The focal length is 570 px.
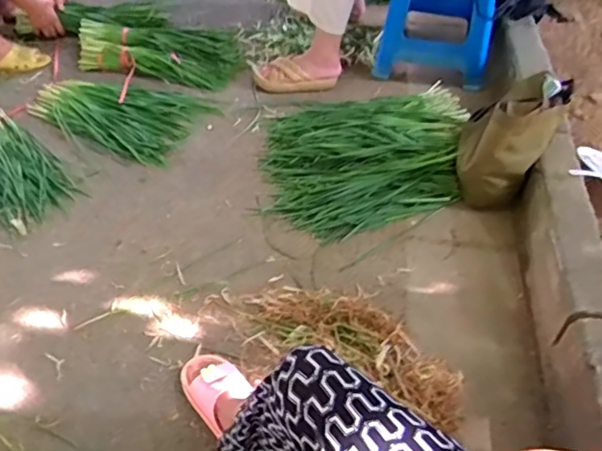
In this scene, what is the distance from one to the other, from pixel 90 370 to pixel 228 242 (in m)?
0.400

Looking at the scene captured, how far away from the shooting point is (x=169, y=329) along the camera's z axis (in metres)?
1.083

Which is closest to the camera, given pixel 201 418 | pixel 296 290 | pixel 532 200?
pixel 201 418

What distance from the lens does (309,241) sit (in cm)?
125.4

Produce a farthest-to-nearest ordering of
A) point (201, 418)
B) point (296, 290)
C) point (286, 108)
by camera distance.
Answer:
point (286, 108), point (296, 290), point (201, 418)

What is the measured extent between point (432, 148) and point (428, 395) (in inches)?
25.44

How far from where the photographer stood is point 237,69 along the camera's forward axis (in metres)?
1.710

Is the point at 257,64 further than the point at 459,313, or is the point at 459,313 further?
the point at 257,64

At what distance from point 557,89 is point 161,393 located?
3.535ft

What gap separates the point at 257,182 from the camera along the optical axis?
4.490 feet

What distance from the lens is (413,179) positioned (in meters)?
1.352

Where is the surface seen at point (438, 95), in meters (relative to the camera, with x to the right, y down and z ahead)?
(0.350, -0.337, 1.517)

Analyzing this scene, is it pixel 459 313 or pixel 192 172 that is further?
pixel 192 172

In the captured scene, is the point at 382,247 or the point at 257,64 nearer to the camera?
the point at 382,247

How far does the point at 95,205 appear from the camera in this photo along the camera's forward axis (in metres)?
1.305

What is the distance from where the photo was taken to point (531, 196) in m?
1.265

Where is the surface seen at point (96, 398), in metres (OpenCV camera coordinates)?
(-0.363, 0.306, 0.980)

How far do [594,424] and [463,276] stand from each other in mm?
371

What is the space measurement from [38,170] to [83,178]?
0.117 meters

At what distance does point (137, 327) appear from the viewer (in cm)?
107.5

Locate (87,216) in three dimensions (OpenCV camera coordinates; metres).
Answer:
(-0.496, -0.021, 1.280)

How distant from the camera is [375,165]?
1355mm

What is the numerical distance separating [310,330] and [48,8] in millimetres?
1373
